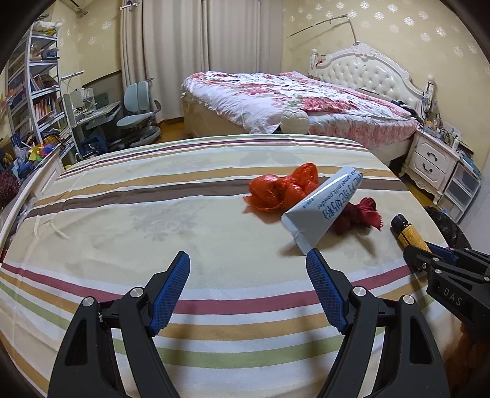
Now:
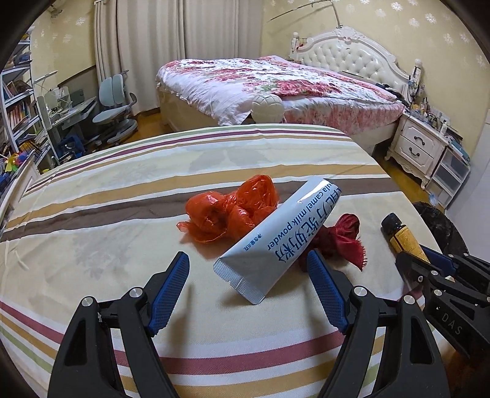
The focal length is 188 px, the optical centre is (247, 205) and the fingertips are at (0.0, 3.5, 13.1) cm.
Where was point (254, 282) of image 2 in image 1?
[306, 236]
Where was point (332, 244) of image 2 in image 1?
[358, 213]
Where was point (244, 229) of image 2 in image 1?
[299, 198]
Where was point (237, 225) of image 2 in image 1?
[293, 196]
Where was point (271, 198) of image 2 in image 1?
[316, 179]
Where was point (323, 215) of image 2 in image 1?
[352, 190]
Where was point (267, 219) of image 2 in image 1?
[316, 190]
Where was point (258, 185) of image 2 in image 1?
[308, 169]
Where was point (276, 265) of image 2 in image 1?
[322, 222]
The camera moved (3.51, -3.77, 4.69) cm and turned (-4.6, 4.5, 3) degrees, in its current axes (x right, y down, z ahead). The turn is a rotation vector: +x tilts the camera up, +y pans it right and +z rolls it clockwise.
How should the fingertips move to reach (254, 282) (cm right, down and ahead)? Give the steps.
Same point in image 1: (306, 236)
Lens distortion: small
Corrected for the turn = (306, 236) rotated by (4.6, -4.5, -3) degrees = (291, 218)
Disparity in y = 218 - 282 = -64 px
Pixels from centre = 218 - 205 = 13 px
Depth = (focal length * move down - pixels from centre * move ahead) / disparity = (188 * (-3.77) - 13 * 4.69) / (-64) = (-708.76 - 60.97) / (-64) = -769.73 / (-64) = 12.0 cm
Right of the camera ≈ 0.5 cm
Down from the camera ≈ 5.2 cm
Offset = (right, down, depth) - fingertips = (0.5, 5.2, 12.0) - (0.0, 3.5, 13.1) = (0.5, 1.7, -1.1) cm
Between the fingers? maybe
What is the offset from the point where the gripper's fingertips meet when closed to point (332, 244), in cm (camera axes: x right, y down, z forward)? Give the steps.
Same point in image 1: (358, 213)
Lens distortion: large, but it has little effect on this depth
Corrected for the turn = (358, 213) rotated by (4.6, -4.5, -3) degrees = (339, 193)
Disparity in y = 193 - 244 = -51 px
Pixels from centre = 193 - 205 = -12 px
Depth = (focal length * move down - pixels from centre * move ahead) / disparity = (188 * (-3.77) - (-12) * 4.69) / (-51) = (-708.76 - (-56.28)) / (-51) = -652.48 / (-51) = 12.8 cm
Right of the camera ≈ 6.3 cm
Down from the camera ≈ 2.8 cm
Offset = (right, down, depth) - fingertips = (6.3, 2.8, 12.8) - (0.0, 3.5, 13.1) = (6.3, -0.7, -0.3) cm
Between the fingers? no
